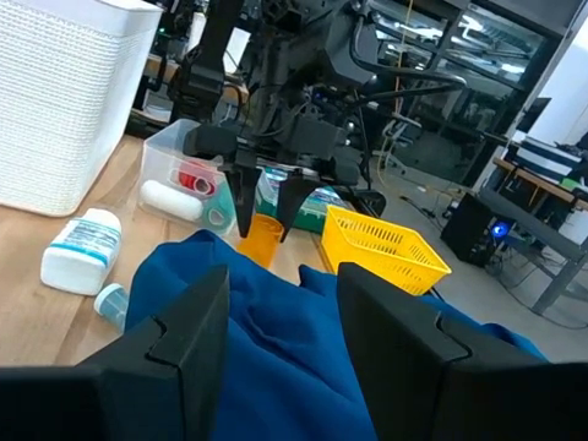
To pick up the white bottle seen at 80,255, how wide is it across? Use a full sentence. A grasp on the white bottle seen at 80,255 requires a jaw opening of about 0.049 m.
